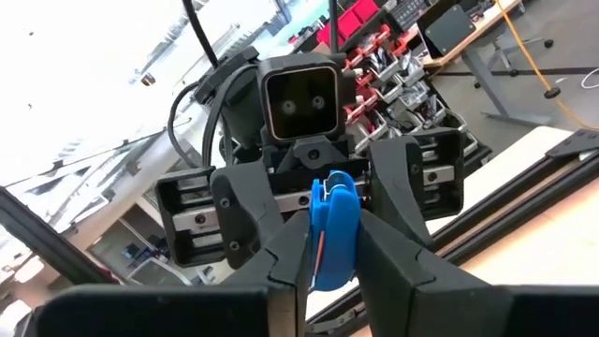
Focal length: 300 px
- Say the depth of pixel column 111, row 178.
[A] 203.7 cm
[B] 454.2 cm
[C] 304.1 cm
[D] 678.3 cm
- [B]
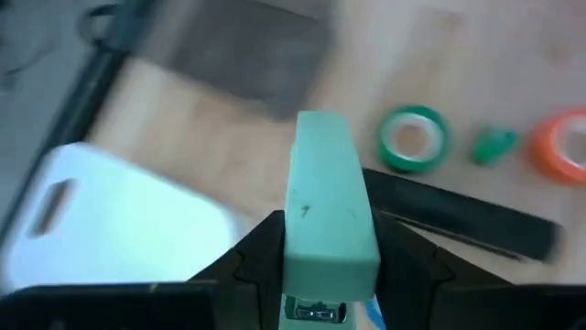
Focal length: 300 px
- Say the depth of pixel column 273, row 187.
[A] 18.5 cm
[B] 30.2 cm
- [B]
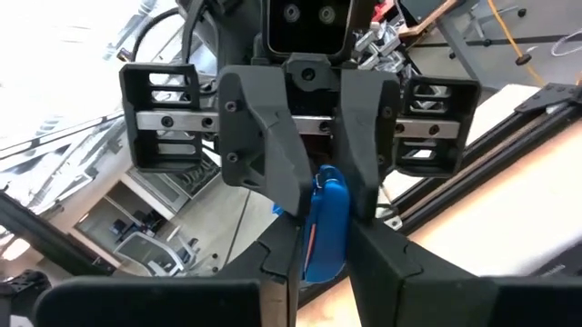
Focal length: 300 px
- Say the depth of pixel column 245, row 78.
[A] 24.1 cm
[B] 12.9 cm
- [B]
